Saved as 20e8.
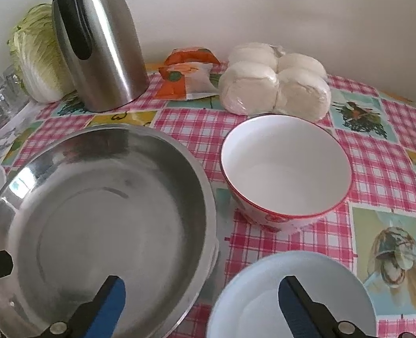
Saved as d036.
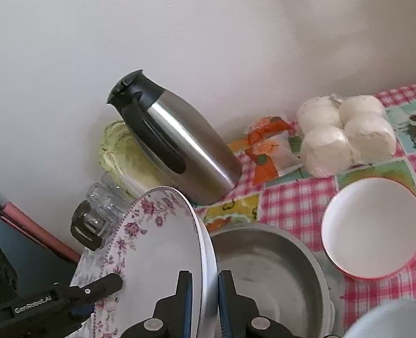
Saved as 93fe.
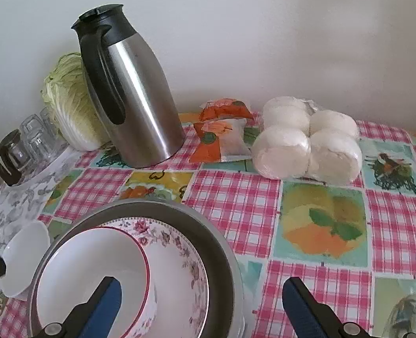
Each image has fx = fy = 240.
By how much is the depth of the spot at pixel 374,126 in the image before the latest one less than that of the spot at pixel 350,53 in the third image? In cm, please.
9.5 cm.
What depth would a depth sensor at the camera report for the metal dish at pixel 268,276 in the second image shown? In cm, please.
~24.6 cm.
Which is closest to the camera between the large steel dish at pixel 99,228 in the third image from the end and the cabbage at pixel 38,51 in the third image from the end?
The large steel dish.
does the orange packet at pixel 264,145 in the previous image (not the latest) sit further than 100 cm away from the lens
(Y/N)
N.
